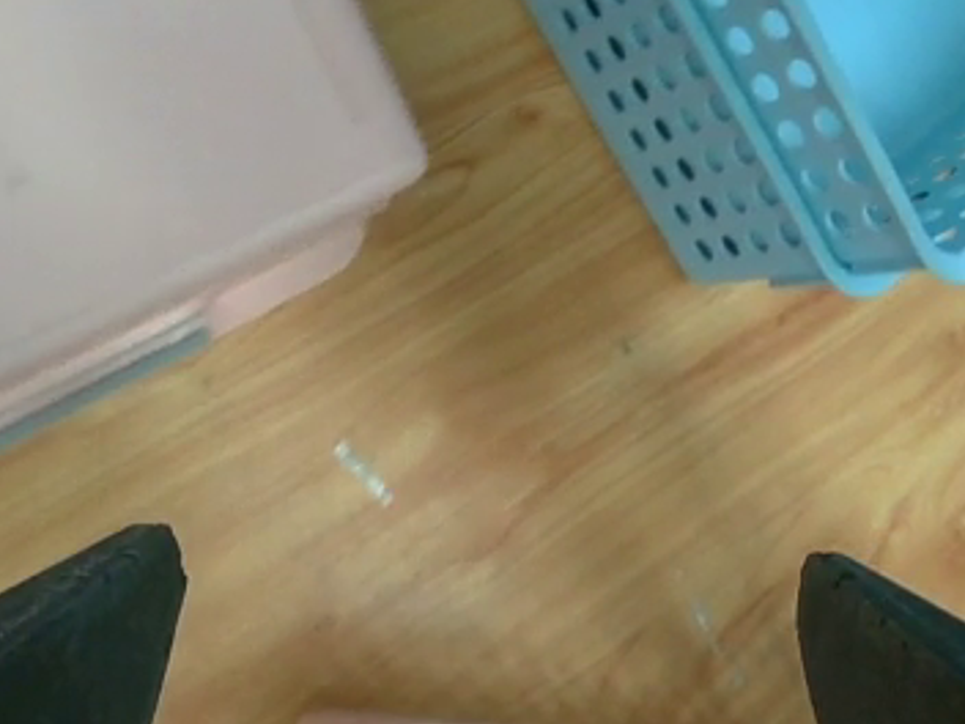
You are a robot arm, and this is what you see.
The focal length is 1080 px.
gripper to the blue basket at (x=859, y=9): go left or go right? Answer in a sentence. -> That's right.
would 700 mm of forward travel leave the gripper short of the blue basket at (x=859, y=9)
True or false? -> False.
